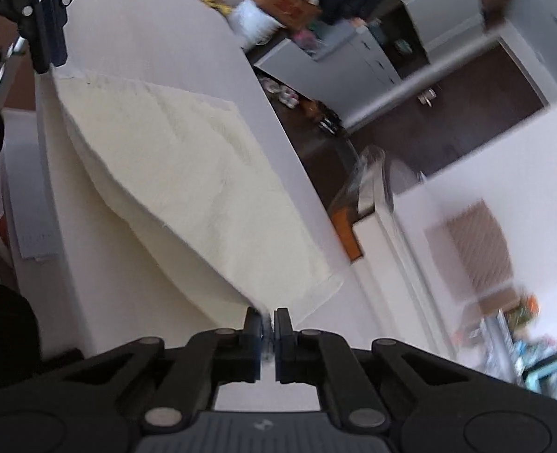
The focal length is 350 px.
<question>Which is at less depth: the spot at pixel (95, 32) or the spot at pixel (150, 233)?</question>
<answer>The spot at pixel (150, 233).</answer>
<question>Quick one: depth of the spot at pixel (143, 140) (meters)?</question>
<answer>Around 0.26 metres.</answer>
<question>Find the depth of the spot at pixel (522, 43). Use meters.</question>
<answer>Around 2.50 metres.</answer>
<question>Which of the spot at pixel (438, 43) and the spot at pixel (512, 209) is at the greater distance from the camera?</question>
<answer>The spot at pixel (438, 43) is further away.</answer>
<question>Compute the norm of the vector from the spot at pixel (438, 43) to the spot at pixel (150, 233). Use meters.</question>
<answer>They're about 3.36 metres apart.</answer>
